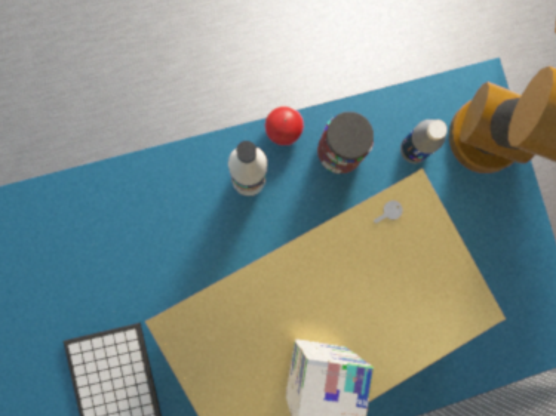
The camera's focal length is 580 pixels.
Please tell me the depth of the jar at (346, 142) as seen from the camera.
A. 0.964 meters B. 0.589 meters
A. 0.964 meters
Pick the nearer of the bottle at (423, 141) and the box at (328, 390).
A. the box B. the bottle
A. the box
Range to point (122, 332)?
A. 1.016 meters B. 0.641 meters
A. 1.016 meters
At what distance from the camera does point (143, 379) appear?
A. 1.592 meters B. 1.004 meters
B. 1.004 meters
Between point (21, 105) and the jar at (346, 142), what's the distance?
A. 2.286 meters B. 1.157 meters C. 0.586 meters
B. 1.157 meters
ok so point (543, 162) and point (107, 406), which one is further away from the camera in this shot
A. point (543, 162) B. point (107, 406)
A. point (543, 162)
